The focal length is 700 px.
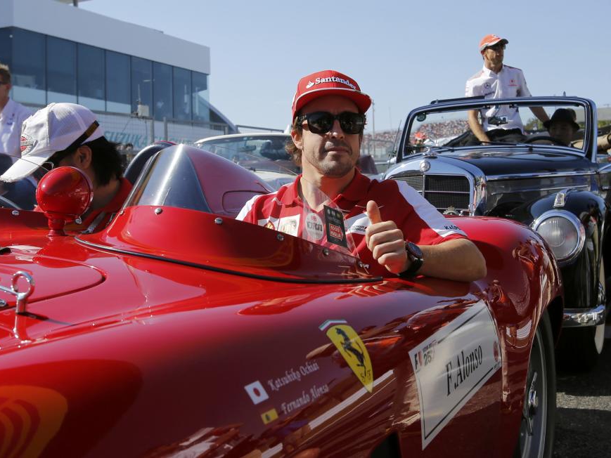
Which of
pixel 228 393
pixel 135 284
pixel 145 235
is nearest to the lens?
pixel 228 393

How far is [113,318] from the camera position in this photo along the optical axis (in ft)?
4.13

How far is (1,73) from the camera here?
19.0ft

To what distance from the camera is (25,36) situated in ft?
79.2

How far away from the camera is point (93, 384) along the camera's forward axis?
0.97m

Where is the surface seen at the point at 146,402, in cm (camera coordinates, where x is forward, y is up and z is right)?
(97, -24, -22)

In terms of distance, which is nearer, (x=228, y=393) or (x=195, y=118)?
(x=228, y=393)

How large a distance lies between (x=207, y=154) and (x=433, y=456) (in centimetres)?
132

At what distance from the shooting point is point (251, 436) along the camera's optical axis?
104 centimetres

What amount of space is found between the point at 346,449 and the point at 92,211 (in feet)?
6.54

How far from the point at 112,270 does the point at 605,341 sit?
4.30m

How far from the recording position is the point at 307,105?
254 cm

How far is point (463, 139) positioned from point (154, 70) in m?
24.6

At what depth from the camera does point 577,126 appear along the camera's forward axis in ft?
20.3

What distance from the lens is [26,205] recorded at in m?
2.78

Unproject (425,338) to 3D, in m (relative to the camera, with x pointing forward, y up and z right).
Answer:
(1.58, -0.25, 0.27)

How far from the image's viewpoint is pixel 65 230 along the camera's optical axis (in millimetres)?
2545

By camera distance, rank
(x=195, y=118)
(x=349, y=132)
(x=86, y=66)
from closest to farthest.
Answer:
(x=349, y=132) → (x=86, y=66) → (x=195, y=118)

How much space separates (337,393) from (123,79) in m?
28.0

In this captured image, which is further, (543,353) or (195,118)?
(195,118)

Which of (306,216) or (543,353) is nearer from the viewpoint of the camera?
(306,216)

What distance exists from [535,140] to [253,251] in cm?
504

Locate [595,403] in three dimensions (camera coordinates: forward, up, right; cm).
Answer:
(371, -92, 152)
